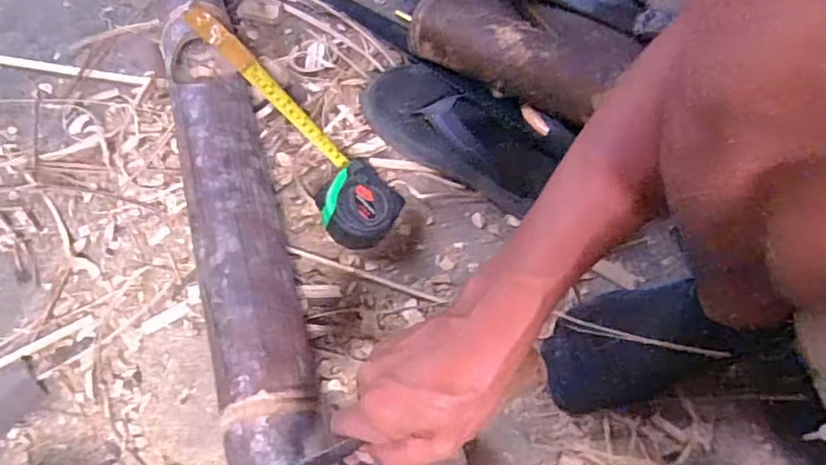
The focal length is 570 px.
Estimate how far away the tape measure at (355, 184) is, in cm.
61.2
